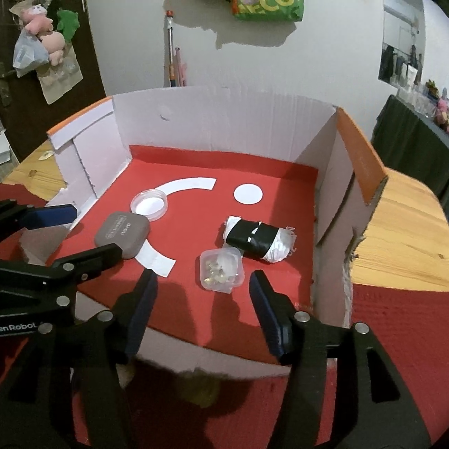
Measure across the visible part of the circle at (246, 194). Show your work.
Actual size ≈ 3.4 cm
Opposite edges: (233, 194), (263, 194)
Size in pixels = 263 − 233 = 30 px
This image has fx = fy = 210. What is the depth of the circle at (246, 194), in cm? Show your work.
Distance from the camera = focal length × actual size / size in pixels = 210 × 3.4 / 30 = 23.8 cm
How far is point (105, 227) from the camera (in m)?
0.19
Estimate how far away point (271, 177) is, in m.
0.24
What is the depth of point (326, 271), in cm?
14.4
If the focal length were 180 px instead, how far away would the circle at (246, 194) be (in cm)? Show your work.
Distance from the camera = focal length × actual size / size in pixels = 180 × 3.4 / 30 = 20.4 cm
